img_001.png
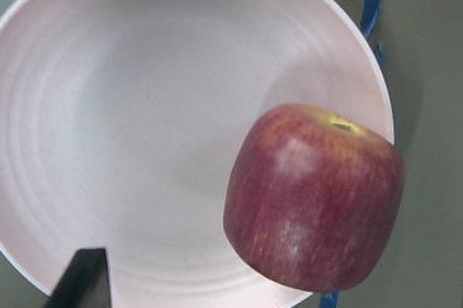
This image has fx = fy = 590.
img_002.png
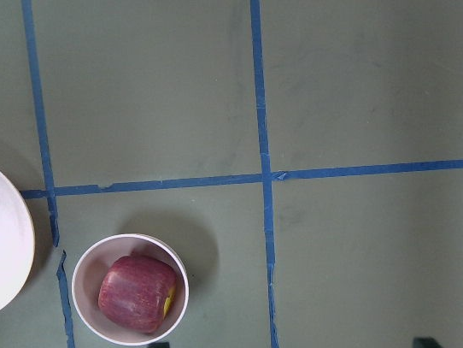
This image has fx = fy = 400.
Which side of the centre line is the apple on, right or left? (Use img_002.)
left

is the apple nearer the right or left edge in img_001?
right

